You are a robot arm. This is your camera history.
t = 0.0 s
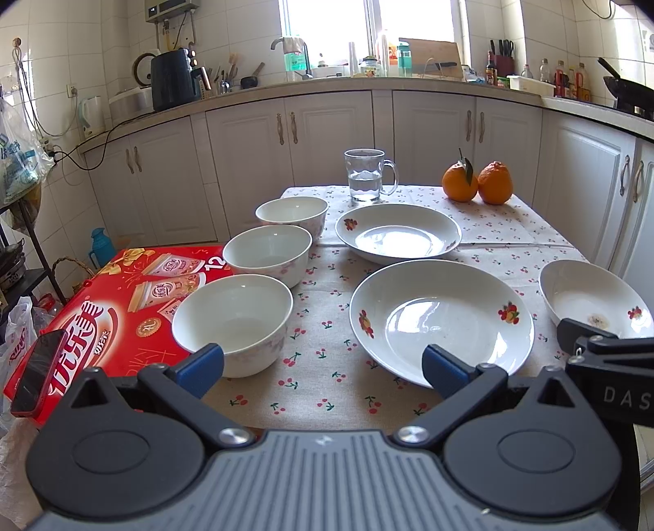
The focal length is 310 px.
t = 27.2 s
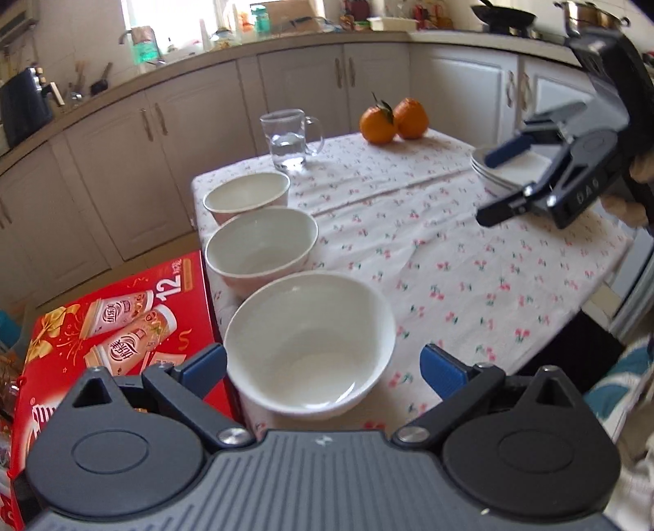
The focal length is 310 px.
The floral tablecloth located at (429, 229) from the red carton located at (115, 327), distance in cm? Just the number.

41.5

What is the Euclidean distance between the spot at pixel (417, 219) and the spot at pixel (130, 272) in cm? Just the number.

137.1

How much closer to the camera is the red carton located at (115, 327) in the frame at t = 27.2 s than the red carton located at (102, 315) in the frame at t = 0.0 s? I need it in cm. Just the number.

7.4

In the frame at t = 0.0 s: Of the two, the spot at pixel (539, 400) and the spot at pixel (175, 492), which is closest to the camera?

spot at pixel (175, 492)

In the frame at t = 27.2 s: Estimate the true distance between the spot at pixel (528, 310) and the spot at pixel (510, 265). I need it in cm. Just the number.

6.6

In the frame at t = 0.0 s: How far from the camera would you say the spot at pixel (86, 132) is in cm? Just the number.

120.1

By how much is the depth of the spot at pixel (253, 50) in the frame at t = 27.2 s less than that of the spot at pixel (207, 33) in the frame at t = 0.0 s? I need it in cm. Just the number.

39.0

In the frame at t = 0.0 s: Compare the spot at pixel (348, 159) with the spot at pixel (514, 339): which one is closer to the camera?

spot at pixel (514, 339)

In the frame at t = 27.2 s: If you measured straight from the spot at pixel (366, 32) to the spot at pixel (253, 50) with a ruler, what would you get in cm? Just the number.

52.0

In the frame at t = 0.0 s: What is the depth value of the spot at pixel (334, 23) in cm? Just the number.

135.9

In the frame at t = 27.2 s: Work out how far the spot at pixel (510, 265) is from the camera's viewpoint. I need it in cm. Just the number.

28.8

